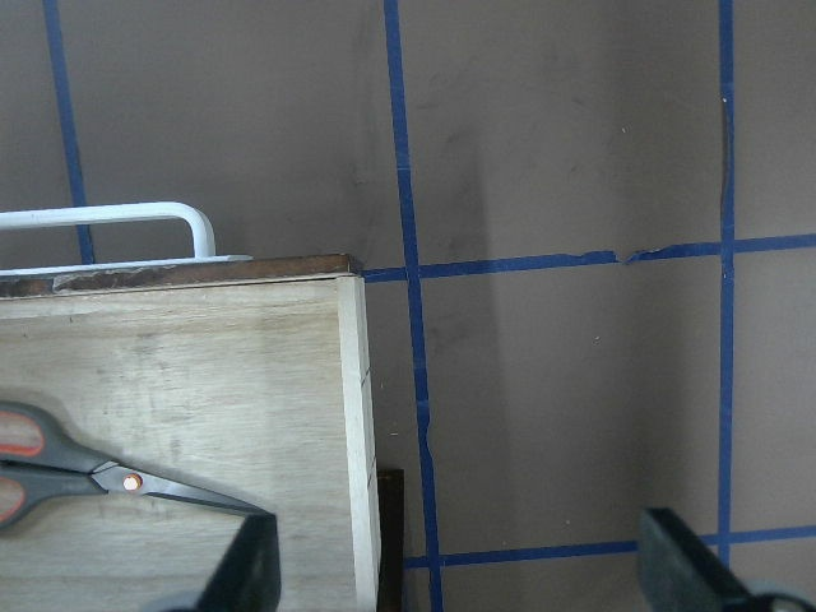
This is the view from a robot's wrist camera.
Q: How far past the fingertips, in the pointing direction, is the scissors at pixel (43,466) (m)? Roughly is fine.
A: Approximately 0.18 metres
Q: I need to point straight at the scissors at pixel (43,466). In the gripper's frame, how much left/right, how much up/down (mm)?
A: Left 227 millimetres, then down 52 millimetres
